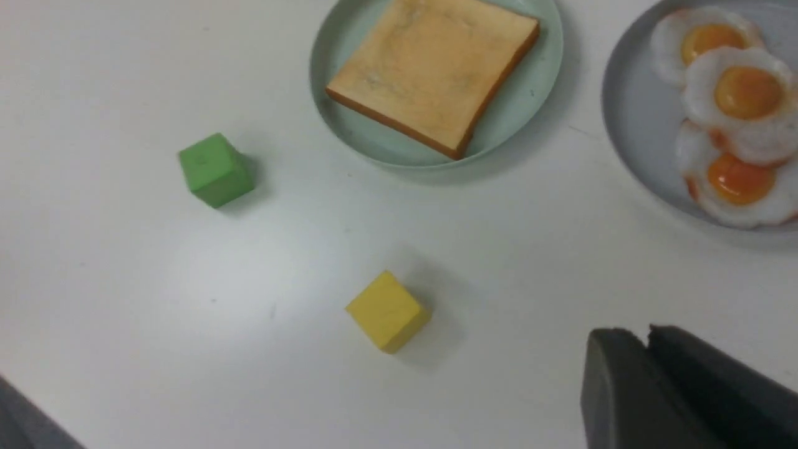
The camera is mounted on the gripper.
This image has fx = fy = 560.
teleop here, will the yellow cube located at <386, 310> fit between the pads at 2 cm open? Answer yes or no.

No.

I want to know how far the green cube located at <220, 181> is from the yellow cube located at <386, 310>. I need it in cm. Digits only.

15.7

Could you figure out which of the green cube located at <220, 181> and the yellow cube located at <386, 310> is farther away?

green cube

